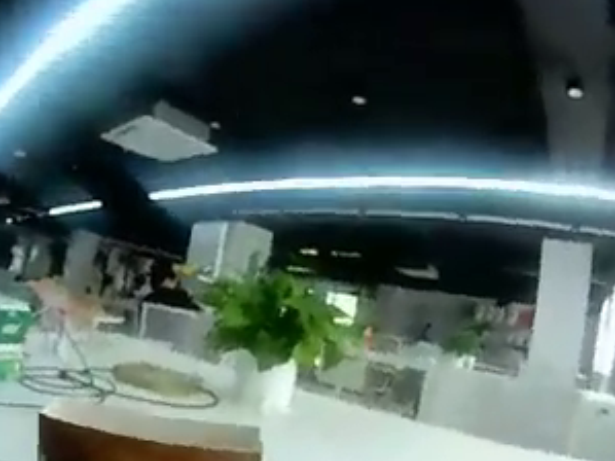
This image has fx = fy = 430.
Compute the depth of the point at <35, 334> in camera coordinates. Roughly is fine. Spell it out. One hundred eleven centimetres.
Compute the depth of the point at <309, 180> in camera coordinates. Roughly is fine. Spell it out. Four hundred seventy-two centimetres.
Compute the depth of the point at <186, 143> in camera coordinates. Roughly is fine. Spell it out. Four hundred nine centimetres.
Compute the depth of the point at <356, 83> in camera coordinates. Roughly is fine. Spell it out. Three hundred fifteen centimetres.
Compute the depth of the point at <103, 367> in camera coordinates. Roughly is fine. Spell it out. Ninety-eight centimetres.
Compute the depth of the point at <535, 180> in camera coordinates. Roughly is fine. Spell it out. Three hundred seventy-four centimetres.
